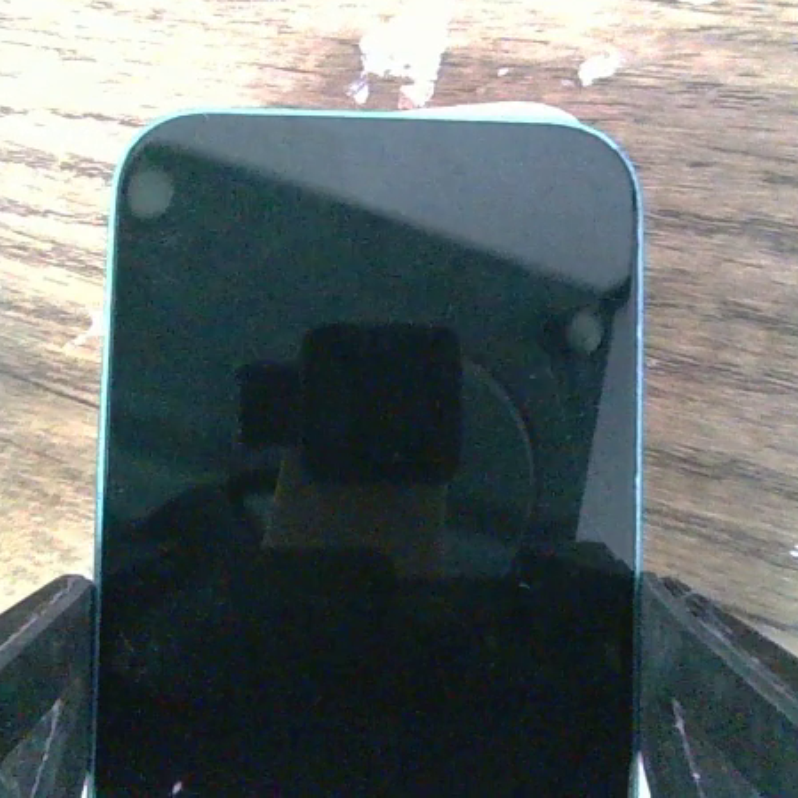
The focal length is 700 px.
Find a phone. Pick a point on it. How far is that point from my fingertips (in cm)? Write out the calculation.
Where the fingertips would meet: at (367, 621), depth ≈ 9.5 cm
Phone: at (368, 571), depth ≈ 9.0 cm
Forward = object depth - fingertip depth = 9.0 - 9.5 = -0.5 cm
Right of the fingertips ≈ 0.0 cm
Down from the fingertips ≈ -0.8 cm
Straight-line distance = √(forward² + right² + down²) = √((-0.5)² + 0.0² + (-0.8)²) = 0.9 cm
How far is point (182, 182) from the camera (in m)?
0.09
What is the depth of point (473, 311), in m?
0.09
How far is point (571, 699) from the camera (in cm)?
8.9
